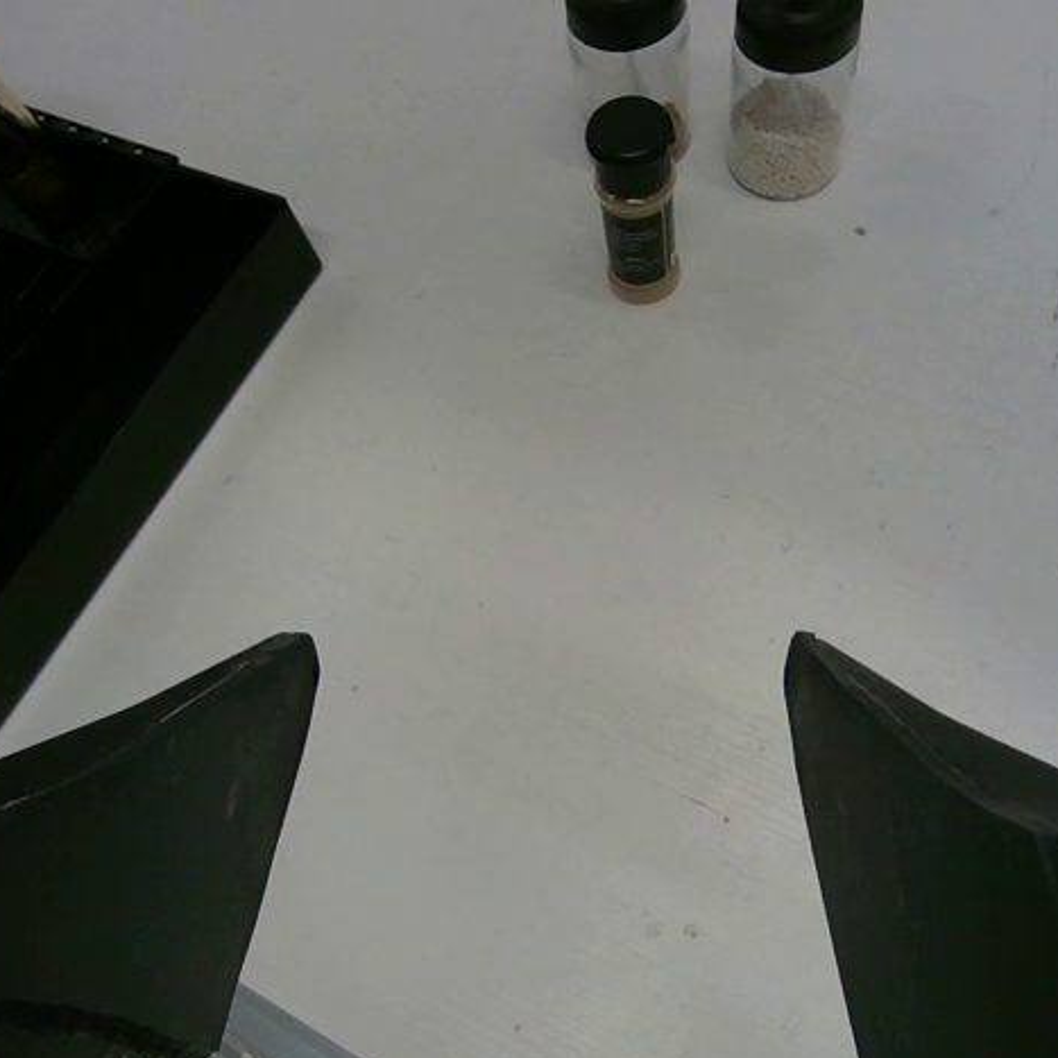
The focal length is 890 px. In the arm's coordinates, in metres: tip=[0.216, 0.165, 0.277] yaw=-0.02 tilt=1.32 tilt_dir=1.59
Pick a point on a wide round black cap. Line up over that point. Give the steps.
Wide round black cap: at (633, 130)
Going straight down, the gripper lands at: (650, 846)
Offset right in the image: about 0.007 m
Offset up in the image: about 0.299 m
Image right, in the arm's axes = (cos(yaw), sin(yaw)) = (cos(-0.02), sin(-0.02)) = (1.000, -0.020)
Image up, in the arm's axes = (-sin(yaw), cos(yaw)) = (0.020, 1.000)
Move = offset right * image right + offset up * image up = 0.007 * (1.000, -0.020) + 0.299 * (0.020, 1.000) = (0.013, 0.299) m
Goal = tip + move = (0.216, 0.165) + (0.013, 0.299) = (0.229, 0.464) m
Distance to move = sqrt(0.013^2 + 0.299^2) = 0.299 m
Already lined up (within 0.02 m)? 0.299 >= 0.02, so no
